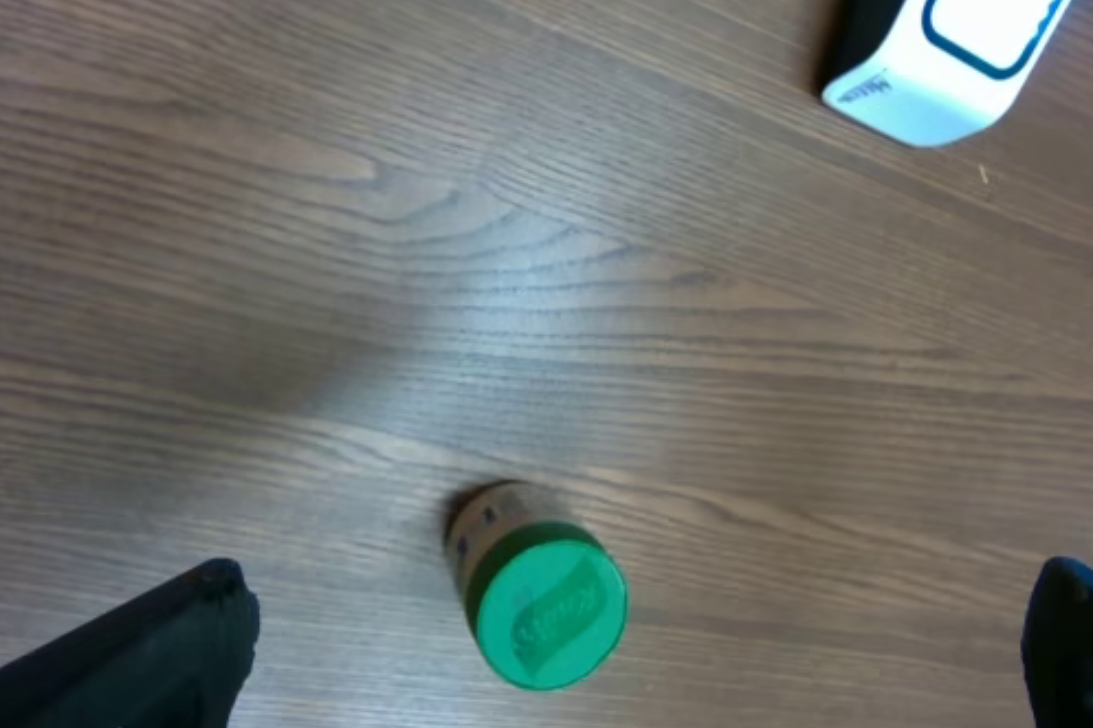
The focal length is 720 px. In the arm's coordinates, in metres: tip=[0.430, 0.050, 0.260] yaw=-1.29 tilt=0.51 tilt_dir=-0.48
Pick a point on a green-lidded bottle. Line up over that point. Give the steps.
Green-lidded bottle: at (542, 586)
Where the gripper would land: (401, 367)
Error right in the image ~ 0.046 m
Error up in the image ~ -0.081 m
Image right, in the arm's axes = (cos(yaw), sin(yaw)) = (cos(-1.29), sin(-1.29)) = (0.277, -0.961)
Image up, in the arm's axes = (-sin(yaw), cos(yaw)) = (0.961, 0.277)
Move = error right * image right + error up * image up = 0.046 * (0.277, -0.961) + (-0.081) * (0.961, 0.277) = (-0.065, -0.067) m
Target = tip + move = (0.430, 0.050) + (-0.065, -0.067) = (0.365, -0.017) m
Distance to move = sqrt((-0.065)**2 + (-0.067)**2) = 0.093 m
Lined up to begin with (within 0.02 m)? 0.093 >= 0.02, so no
